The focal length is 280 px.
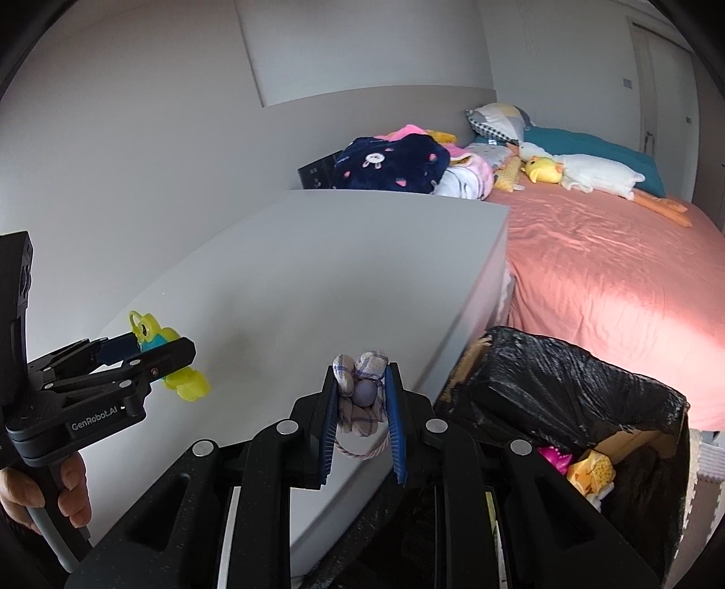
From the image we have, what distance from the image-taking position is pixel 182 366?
0.144 meters

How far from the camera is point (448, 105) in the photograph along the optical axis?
1.153 meters

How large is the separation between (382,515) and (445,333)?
0.550ft

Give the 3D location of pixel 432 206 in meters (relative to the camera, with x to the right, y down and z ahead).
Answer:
(0.101, -0.143, 0.380)

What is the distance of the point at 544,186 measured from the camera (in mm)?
1033

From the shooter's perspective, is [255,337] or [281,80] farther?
[281,80]

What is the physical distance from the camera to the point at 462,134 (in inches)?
54.32

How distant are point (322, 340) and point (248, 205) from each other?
45.4 cm

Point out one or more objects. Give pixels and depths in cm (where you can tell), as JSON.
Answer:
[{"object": "plush duck", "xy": [584, 174], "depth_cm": 94.8}, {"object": "pink sheet", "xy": [611, 271]}, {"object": "small checked cloth doll", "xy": [360, 394], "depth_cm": 11.3}, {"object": "black bag", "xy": [576, 399], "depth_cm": 25.5}, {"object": "frog toy", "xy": [181, 380], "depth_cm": 15.3}, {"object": "navy blanket", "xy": [389, 167], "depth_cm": 55.8}]

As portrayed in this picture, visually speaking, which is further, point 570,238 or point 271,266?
point 570,238

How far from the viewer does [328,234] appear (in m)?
0.375

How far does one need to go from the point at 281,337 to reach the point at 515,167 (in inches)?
57.35

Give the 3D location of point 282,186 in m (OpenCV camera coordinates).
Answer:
(-0.190, -0.280, 0.600)

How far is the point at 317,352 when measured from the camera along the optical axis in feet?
0.730

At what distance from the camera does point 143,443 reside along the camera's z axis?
17.1cm

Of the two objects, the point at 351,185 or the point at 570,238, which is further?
the point at 570,238

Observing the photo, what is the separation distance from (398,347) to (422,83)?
4.121 feet

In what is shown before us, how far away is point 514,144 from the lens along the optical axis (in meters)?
1.315
